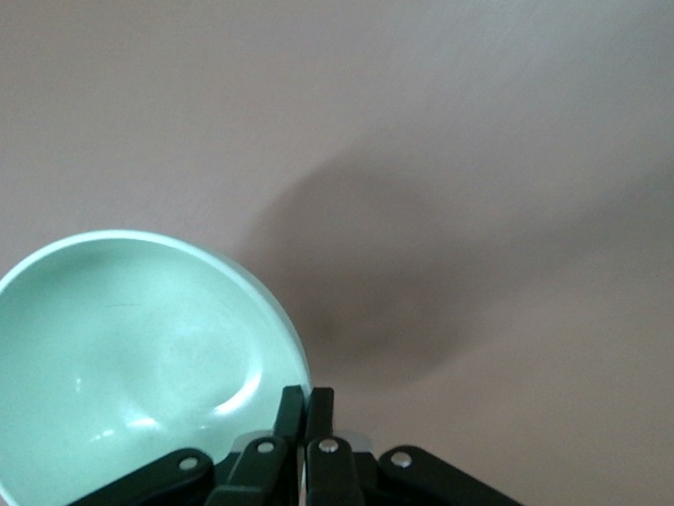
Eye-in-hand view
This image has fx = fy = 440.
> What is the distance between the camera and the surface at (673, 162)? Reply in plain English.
223 millimetres from the camera.
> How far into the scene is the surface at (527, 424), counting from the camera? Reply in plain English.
Roughly 262 millimetres.
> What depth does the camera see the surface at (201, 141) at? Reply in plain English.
I'd estimate 258 millimetres.
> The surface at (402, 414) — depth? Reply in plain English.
272 millimetres or so.
